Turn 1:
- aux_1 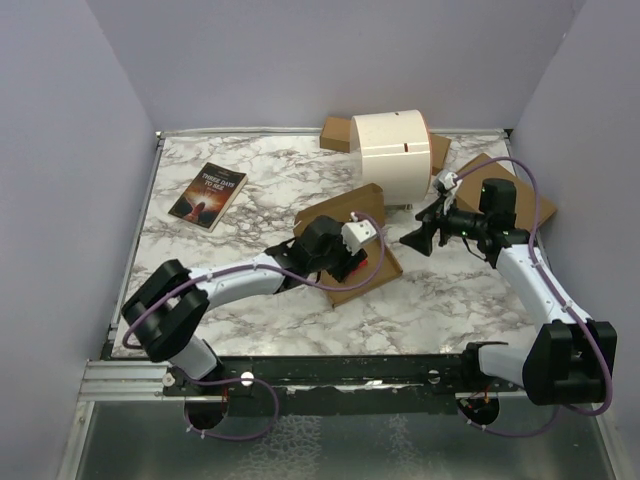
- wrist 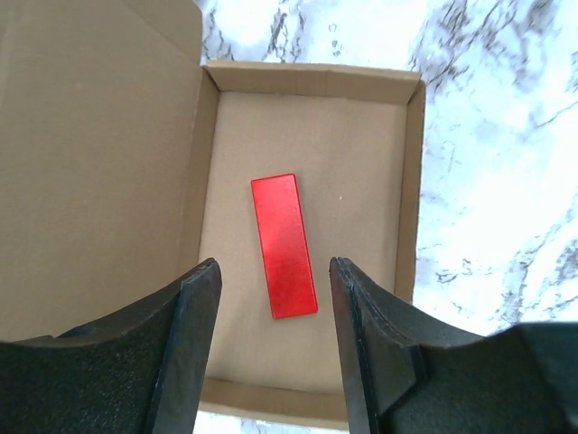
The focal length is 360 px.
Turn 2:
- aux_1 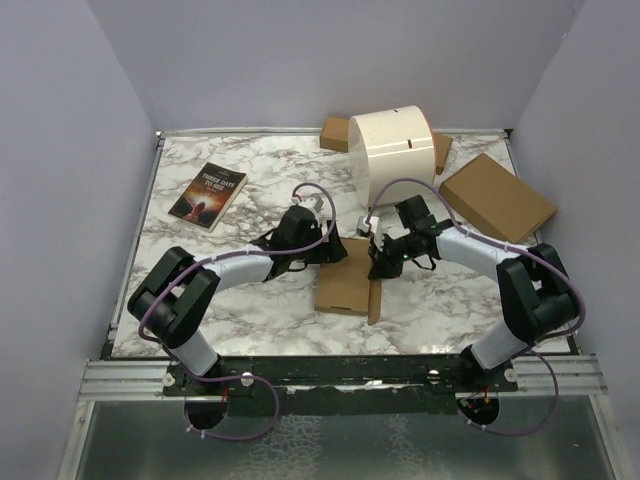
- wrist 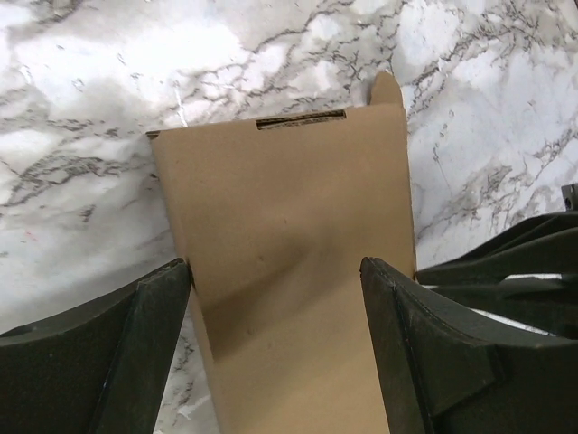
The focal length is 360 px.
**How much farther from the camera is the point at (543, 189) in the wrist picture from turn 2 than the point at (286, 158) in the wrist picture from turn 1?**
12.2 centimeters

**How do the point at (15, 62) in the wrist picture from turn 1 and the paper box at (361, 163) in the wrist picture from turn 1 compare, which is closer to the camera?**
the point at (15, 62) in the wrist picture from turn 1

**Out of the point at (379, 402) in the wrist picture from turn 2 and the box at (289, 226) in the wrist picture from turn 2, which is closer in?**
the box at (289, 226) in the wrist picture from turn 2

